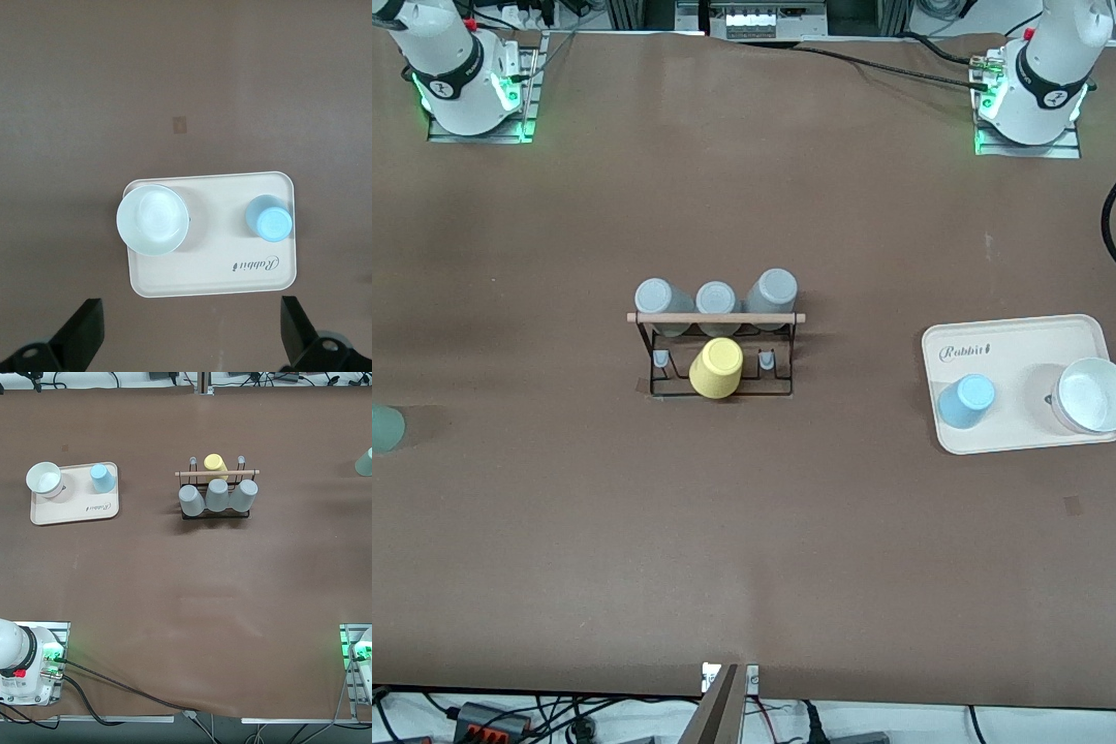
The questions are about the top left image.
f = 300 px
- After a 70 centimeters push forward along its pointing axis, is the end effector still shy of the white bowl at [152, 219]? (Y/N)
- N
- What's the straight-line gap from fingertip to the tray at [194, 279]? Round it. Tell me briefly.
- approx 41 centimeters
